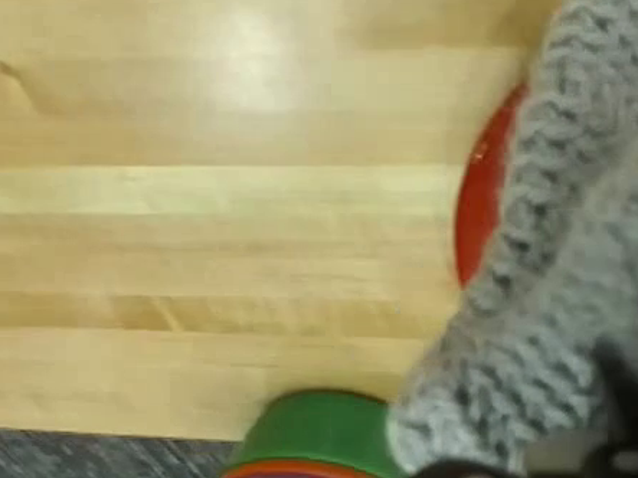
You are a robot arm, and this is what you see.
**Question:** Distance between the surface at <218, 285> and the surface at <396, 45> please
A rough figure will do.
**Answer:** 167 millimetres

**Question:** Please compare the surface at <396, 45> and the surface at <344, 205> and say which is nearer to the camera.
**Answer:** the surface at <396, 45>

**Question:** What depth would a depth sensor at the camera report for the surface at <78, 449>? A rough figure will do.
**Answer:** 2810 millimetres

